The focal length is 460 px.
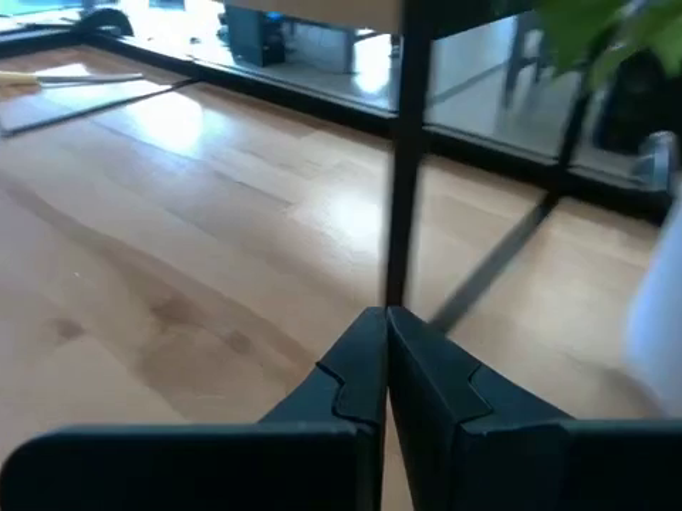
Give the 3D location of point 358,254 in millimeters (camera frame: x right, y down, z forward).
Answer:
(10, 0, 264)

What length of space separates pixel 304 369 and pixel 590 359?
0.407ft

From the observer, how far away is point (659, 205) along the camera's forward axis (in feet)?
0.925

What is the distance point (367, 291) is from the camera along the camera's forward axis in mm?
238

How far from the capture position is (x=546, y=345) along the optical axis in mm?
205

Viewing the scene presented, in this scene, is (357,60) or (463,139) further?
(357,60)

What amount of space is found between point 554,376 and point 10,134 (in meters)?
0.463

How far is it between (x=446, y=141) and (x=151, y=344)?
0.260 metres

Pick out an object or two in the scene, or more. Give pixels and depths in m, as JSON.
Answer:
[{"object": "post", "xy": [399, 158], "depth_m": 0.129}]

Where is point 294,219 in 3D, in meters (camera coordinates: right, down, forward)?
(-0.029, -0.023, 0.294)

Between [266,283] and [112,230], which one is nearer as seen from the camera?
[266,283]

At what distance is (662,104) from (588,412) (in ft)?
8.897

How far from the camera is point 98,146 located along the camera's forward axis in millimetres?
386

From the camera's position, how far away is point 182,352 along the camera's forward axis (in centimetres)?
20.7

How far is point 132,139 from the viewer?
15.60 inches

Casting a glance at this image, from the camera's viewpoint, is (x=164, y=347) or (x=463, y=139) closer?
(x=164, y=347)

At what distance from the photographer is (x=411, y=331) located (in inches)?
3.57

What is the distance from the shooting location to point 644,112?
7.649 ft
